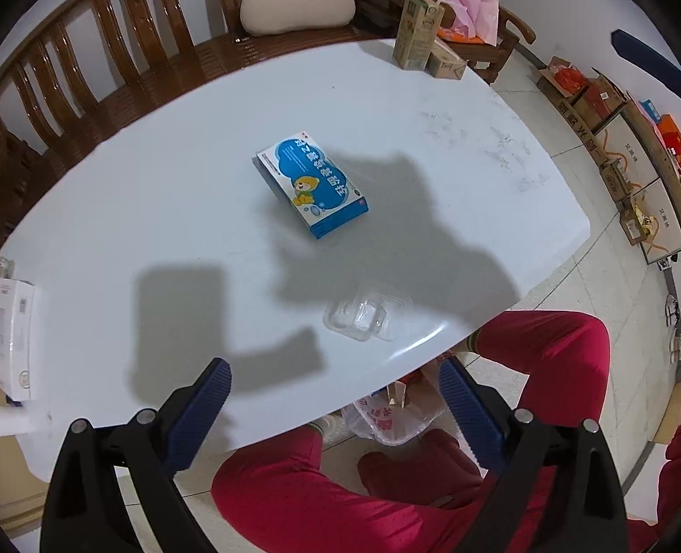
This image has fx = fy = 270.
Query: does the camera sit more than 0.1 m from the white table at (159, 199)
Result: yes
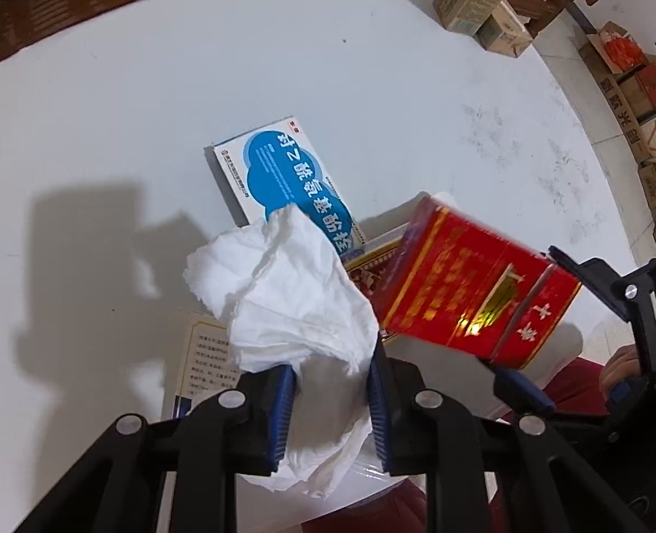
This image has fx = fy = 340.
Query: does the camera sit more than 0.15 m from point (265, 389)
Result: no
